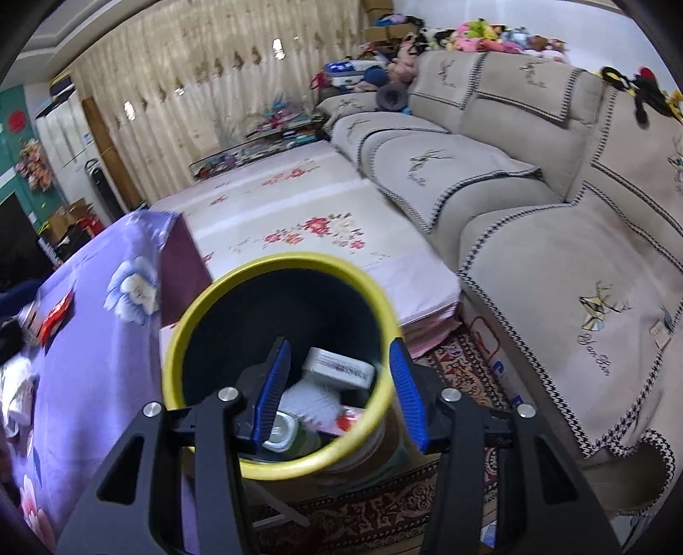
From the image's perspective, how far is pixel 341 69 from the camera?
157.2cm

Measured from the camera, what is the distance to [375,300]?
9.13 inches

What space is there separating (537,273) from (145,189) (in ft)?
10.697

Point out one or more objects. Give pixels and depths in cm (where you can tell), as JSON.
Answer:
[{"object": "red wrapper", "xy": [55, 317]}, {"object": "yellow-rimmed dark bin", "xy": [175, 341], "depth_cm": 23.3}, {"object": "bottle", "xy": [279, 430], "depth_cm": 25.6}, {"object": "white floral-covered low table", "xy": [299, 213], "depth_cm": 128.7}, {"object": "green-and-white box", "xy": [339, 368], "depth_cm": 30.5}, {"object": "patterned rug", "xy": [405, 502]}]

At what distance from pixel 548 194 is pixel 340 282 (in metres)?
0.968

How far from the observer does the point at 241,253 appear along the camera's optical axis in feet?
3.750

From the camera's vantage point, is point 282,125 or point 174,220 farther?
point 282,125

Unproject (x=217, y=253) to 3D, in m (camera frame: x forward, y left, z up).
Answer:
(1.189, 0.599, 0.132)

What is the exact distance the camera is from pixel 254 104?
2.148 m

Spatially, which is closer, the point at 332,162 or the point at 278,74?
the point at 332,162

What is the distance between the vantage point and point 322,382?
12.59 inches

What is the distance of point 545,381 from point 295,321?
1.743 ft

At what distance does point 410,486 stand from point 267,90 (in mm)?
3080

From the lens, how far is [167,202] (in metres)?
2.035

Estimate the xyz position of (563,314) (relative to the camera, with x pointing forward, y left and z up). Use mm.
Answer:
(398, -473, -71)

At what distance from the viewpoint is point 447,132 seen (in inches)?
50.34

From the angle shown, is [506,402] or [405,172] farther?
[405,172]

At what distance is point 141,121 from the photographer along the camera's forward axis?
1.715m
